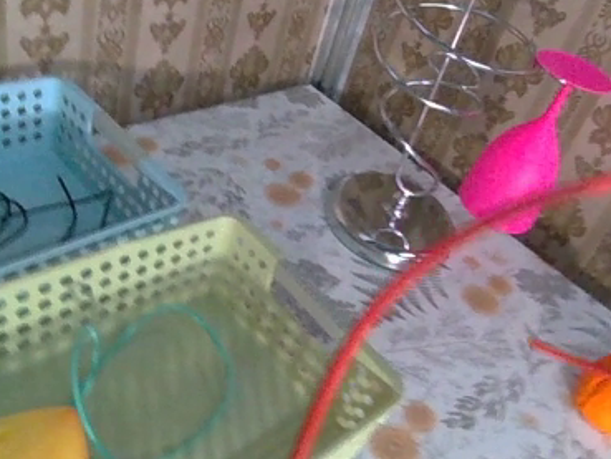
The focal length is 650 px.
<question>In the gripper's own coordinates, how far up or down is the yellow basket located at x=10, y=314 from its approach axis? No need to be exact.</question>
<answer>18 centimetres down.</answer>
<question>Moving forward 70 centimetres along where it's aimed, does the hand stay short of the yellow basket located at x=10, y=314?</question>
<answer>No.</answer>
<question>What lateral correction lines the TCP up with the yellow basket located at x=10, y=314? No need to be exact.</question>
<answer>22 centimetres to the left.</answer>
